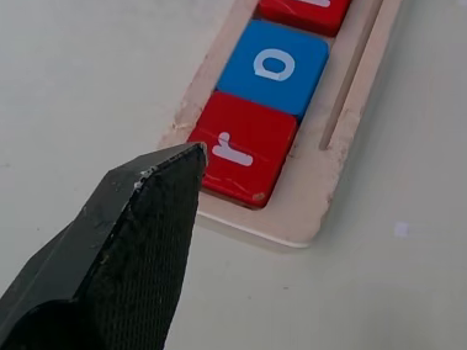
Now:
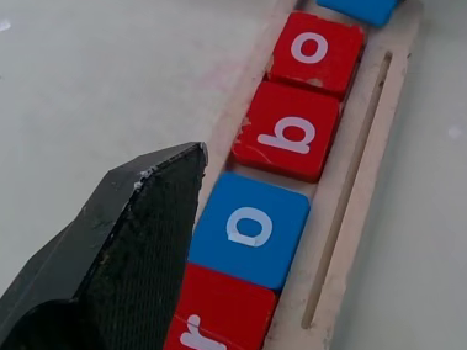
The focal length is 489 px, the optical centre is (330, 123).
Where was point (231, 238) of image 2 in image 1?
[257, 73]
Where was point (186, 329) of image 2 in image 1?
[217, 143]
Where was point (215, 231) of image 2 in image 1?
[243, 66]
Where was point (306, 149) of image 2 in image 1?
[327, 3]
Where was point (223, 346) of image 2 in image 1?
[250, 157]
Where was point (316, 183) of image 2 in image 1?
[334, 35]
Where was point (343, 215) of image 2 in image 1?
[358, 63]
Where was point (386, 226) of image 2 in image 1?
[397, 74]
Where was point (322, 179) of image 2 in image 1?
[341, 29]
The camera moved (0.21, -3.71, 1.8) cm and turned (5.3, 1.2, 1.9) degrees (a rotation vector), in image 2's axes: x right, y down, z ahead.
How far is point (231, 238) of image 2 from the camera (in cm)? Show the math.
In image 1: (257, 73)
Lens distortion: small
With the camera's turn undone = (257, 73) rotated by (-5.3, -1.2, -1.9) degrees = (246, 121)
Disparity in y = 121 - 238 = -117 px
Pixels from centre = 121 - 123 = -2 px
Depth = (focal length * move down - pixels from centre * move ahead) / disparity = (489 * (-3.71) - (-2) * 1.8) / (-117) = (-1814.19 - (-3.6)) / (-117) = -1810.59 / (-117) = 15.5 cm
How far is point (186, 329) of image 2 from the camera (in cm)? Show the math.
In image 1: (217, 143)
Lens distortion: small
With the camera's turn undone = (217, 143) rotated by (-5.3, -1.2, -1.9) degrees = (207, 193)
Disparity in y = 193 - 329 = -136 px
Pixels from centre = 193 - 123 = 70 px
Depth = (focal length * move down - pixels from centre * move ahead) / disparity = (489 * (-3.71) - 70 * 1.8) / (-136) = (-1814.19 - 126) / (-136) = -1940.19 / (-136) = 14.3 cm
